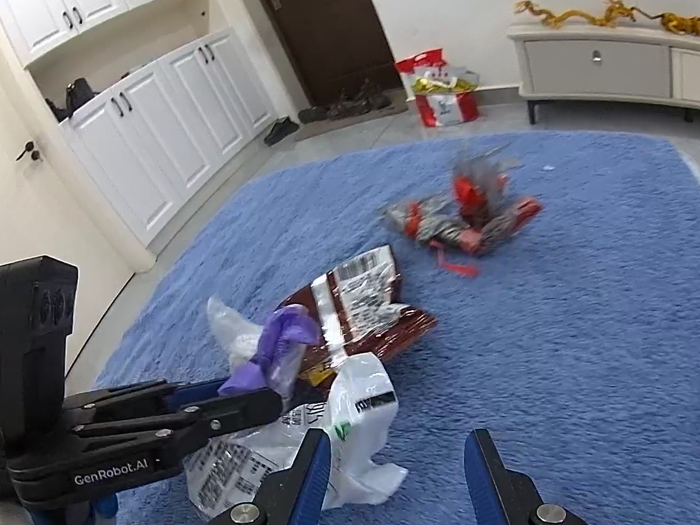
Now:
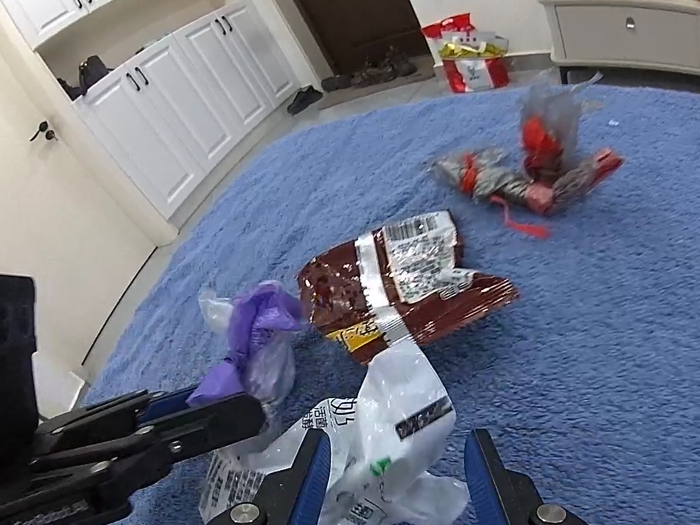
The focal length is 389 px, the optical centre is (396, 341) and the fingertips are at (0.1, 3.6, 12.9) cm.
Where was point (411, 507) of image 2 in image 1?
[353, 484]
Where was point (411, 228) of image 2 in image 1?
[358, 266]
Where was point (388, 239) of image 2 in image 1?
[339, 277]
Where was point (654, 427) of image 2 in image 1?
[554, 427]
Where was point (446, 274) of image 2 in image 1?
[385, 308]
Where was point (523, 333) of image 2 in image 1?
[449, 354]
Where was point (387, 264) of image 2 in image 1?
[339, 299]
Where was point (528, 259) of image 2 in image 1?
[458, 294]
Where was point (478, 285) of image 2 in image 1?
[406, 317]
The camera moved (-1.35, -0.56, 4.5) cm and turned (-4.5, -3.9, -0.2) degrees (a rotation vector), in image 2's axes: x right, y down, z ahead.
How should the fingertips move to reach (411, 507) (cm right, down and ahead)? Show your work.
In image 1: (353, 484)
Lens distortion: small
Without the rotation = (353, 484) rotated by (4.5, 3.9, 0.2) degrees = (380, 449)
Disparity in y = 449 − 507 = -58 px
Pixels from centre = 449 − 341 = 108 px
Depth = (focal length × move down − pixels from centre × move ahead) / disparity = (389 × (-0.56) − 108 × 4.5) / (-58) = (-217.84 − 486) / (-58) = -703.84 / (-58) = 12.1 cm
Right of the camera ≈ 0.5 cm
Down from the camera ≈ 5.5 cm
Offset = (right, down, depth) − fingertips = (0.5, 5.5, 12.1) − (0.1, 3.6, 12.9) = (0.4, 1.9, -0.8) cm
Would the fingertips close on that exact spot? maybe
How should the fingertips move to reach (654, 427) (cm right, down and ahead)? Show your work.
In image 1: (554, 427)
Lens distortion: too large to triangulate
Estimated depth ≈ 12.5 cm
Right of the camera ≈ 10.1 cm
Down from the camera ≈ 3.4 cm
Offset = (right, down, depth) − fingertips = (10.1, 3.4, 12.5) − (0.1, 3.6, 12.9) = (10.0, -0.2, -0.4) cm
Would the fingertips close on that exact spot? no
